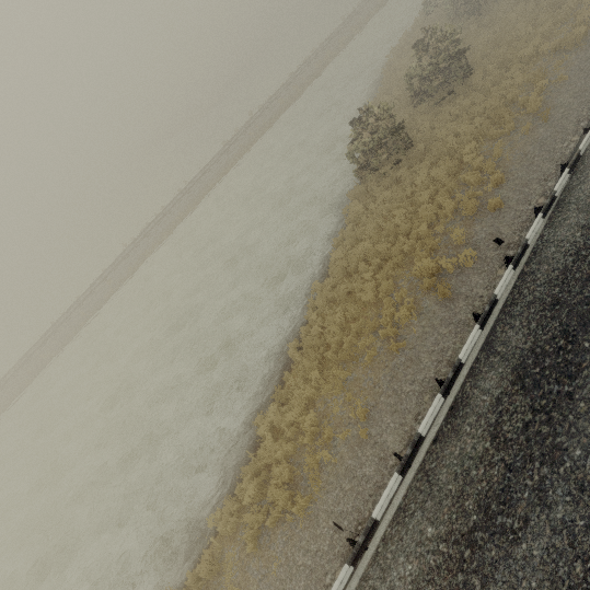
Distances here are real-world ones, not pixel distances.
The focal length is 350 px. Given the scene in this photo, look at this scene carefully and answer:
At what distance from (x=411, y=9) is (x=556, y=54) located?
24264mm

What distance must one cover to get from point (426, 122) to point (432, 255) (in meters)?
8.89

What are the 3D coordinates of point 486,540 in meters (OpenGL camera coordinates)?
(3.67, -4.68, -6.61)

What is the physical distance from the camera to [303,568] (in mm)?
8487

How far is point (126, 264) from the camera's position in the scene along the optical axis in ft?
104

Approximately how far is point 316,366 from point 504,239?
286 inches

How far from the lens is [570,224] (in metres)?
9.45

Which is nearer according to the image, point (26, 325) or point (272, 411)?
point (272, 411)

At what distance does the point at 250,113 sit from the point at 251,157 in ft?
33.4

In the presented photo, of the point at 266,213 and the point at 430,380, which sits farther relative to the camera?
the point at 266,213

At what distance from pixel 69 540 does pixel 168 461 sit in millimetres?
5581

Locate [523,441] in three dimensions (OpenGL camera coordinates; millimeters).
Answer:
(4787, -3059, -7160)

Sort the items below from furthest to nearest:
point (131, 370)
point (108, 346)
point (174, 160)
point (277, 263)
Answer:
1. point (174, 160)
2. point (108, 346)
3. point (131, 370)
4. point (277, 263)

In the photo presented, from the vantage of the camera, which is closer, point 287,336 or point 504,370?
point 504,370

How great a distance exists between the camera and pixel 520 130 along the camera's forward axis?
13.2 metres

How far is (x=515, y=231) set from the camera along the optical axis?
10633 mm

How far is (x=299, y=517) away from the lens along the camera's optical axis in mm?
9302

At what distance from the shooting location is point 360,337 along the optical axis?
11818mm

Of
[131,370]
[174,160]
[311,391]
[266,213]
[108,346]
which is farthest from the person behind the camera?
[174,160]

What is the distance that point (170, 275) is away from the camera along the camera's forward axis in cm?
2671

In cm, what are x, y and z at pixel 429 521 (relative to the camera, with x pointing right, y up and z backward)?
(286, -478, -736)

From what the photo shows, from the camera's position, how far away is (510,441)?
730 centimetres
